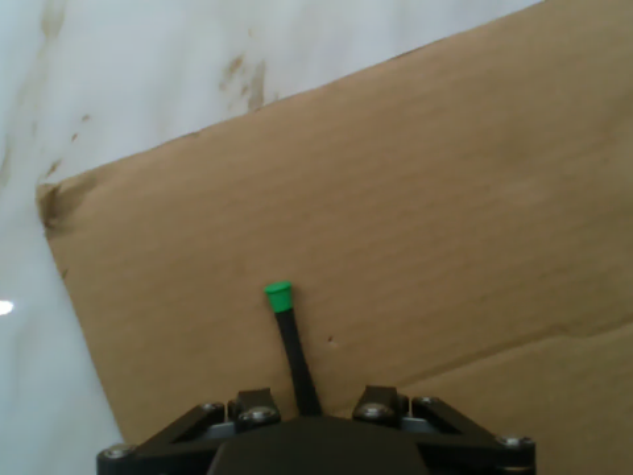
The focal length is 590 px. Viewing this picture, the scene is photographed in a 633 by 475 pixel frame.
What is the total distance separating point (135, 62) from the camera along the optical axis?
27.4 cm

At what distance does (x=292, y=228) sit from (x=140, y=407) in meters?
0.105

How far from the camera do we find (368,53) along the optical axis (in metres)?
0.271

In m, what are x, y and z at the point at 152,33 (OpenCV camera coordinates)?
(-0.075, -0.093, 0.274)

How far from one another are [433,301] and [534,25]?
0.434 ft

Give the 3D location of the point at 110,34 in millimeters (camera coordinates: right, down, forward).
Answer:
(-94, -93, 275)

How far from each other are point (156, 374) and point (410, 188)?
0.142 meters

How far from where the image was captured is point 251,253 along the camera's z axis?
26.9 centimetres

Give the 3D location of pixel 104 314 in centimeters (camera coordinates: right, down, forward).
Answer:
(-9.5, 3.5, 27.1)

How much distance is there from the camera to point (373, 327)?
26.9 centimetres

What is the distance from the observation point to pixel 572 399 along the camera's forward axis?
0.883 feet

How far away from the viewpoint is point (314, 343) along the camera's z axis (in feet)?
0.884

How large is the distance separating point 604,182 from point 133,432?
240mm

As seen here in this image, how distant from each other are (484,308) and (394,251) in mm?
48

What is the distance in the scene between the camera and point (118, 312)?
270 millimetres

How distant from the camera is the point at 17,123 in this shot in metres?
0.275

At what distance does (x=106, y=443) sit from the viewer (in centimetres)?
27.5

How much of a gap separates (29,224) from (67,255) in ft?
0.079
